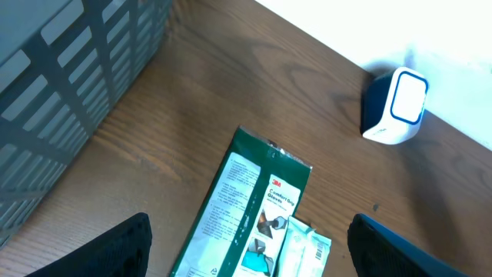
Operator: Give the fingertip-relative position of the package at x=234, y=239, gripper frame.
Robot: The move is 0.7 inches to the left, 7.8 inches down and 6.7 inches forward.
